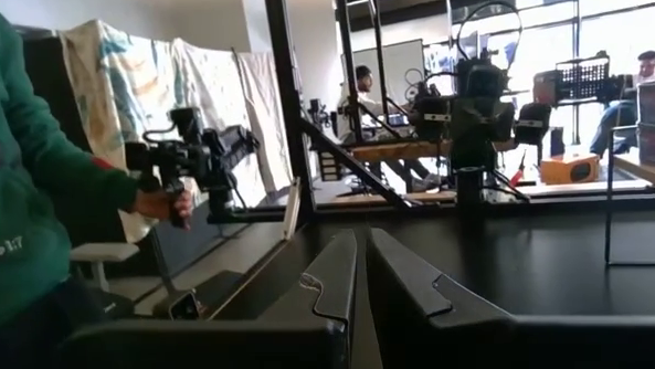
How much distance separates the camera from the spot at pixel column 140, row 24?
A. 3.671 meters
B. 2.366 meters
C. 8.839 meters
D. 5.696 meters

A

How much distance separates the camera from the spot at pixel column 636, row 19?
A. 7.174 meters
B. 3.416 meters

B

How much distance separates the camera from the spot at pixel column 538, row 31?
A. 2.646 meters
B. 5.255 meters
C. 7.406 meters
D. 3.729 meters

D

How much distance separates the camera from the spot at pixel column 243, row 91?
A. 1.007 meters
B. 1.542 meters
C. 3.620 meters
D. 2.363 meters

C

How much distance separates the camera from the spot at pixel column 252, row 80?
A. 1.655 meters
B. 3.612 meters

B

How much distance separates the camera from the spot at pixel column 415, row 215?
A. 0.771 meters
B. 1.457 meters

A

